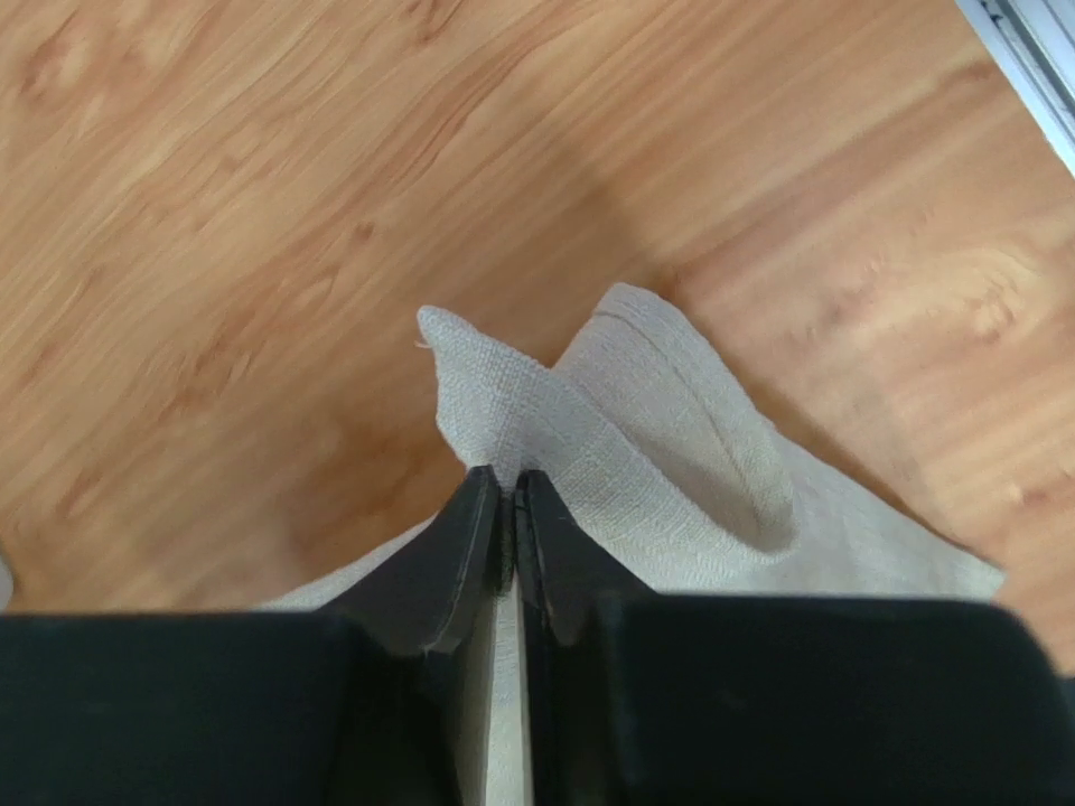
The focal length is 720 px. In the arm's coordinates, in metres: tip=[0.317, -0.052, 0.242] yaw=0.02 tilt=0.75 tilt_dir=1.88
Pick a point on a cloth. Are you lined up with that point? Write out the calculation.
Cloth: pixel (741, 513)
Where the gripper would land, going straight down: (619, 365)
Offset right in the picture ≈ 0.058 m
Offset up in the picture ≈ -0.065 m
Picture right, in the arm's axes = (cos(yaw), sin(yaw)) = (cos(0.02), sin(0.02)) = (1.000, 0.020)
Picture up, in the arm's axes = (-sin(yaw), cos(yaw)) = (-0.020, 1.000)
Move = offset right × picture right + offset up × picture up = 0.058 × (1.000, 0.020) + (-0.065) × (-0.020, 1.000) = (0.059, -0.064) m
Goal = tip + move = (0.317, -0.052) + (0.059, -0.064) = (0.376, -0.116) m
Distance to move = √(0.059² + (-0.064)²) = 0.087 m
Lined up (within 0.02 m)? 0.087 ≥ 0.02, so no
